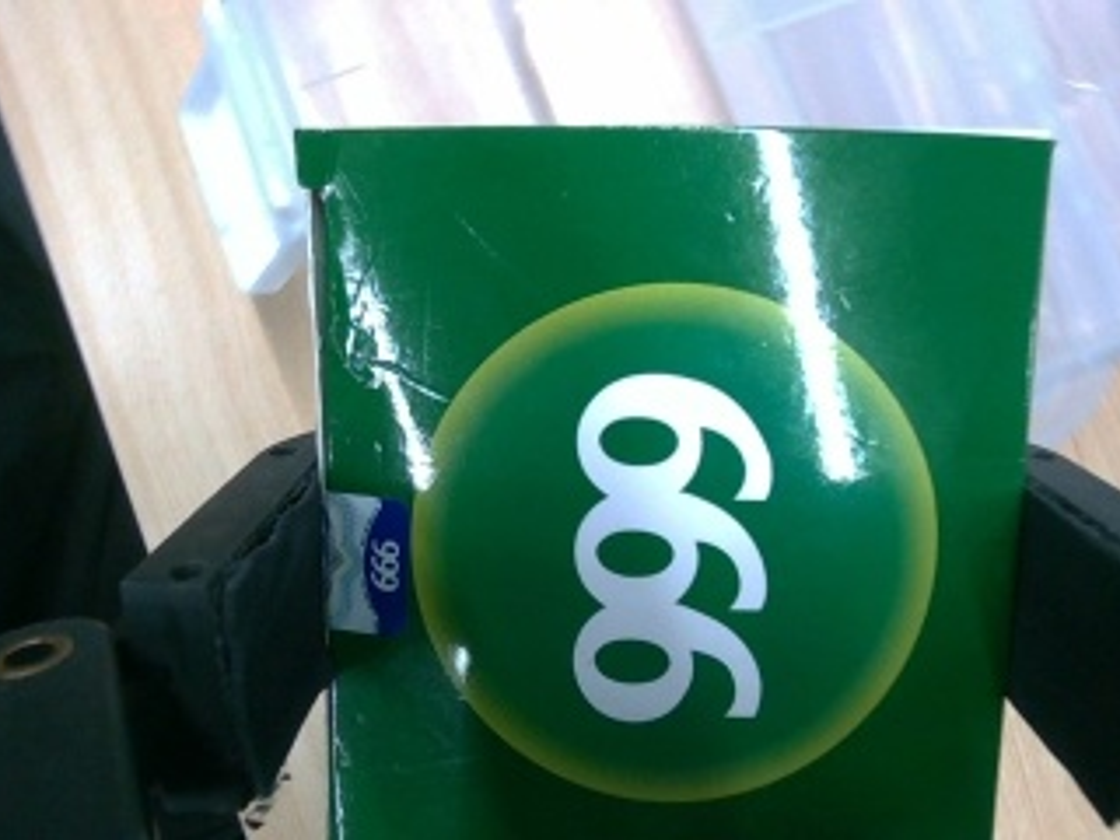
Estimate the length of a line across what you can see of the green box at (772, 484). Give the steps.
Physical span ≈ 7.3 cm
Endpoints: (327, 484), (1020, 484)
Span in pixels = 1020 − 327 = 693 px
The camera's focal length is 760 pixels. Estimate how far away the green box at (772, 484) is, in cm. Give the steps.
Distance from the camera = focal length × physical span / span in pixels = 760 × 7.3 / 693 = 8.0 cm
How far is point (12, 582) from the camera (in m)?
0.329
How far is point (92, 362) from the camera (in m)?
0.293
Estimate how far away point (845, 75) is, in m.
0.307
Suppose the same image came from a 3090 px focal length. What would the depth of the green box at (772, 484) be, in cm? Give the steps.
Distance from the camera = focal length × physical span / span in pixels = 3090 × 7.3 / 693 = 32.5 cm
